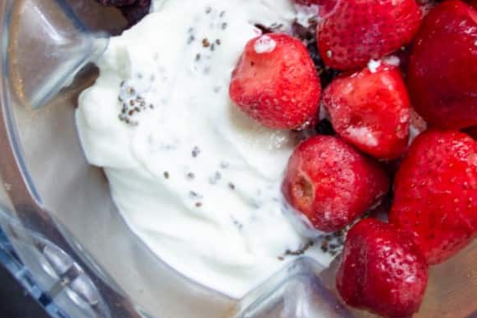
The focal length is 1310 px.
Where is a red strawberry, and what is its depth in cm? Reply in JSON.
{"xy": [450, 193], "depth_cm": 30.2}
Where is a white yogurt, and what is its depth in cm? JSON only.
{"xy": [196, 135], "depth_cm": 32.0}
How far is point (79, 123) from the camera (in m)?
0.325
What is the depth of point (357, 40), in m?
0.309
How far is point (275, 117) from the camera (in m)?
0.309
